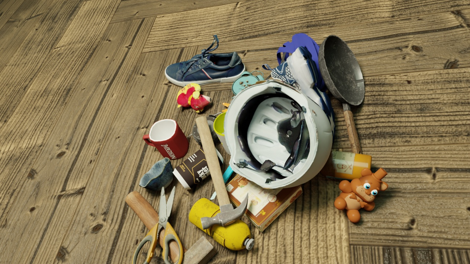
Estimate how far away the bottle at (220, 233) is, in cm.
79.2
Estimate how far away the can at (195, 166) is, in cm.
91.4
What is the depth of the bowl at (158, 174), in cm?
92.7
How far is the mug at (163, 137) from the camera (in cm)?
98.6
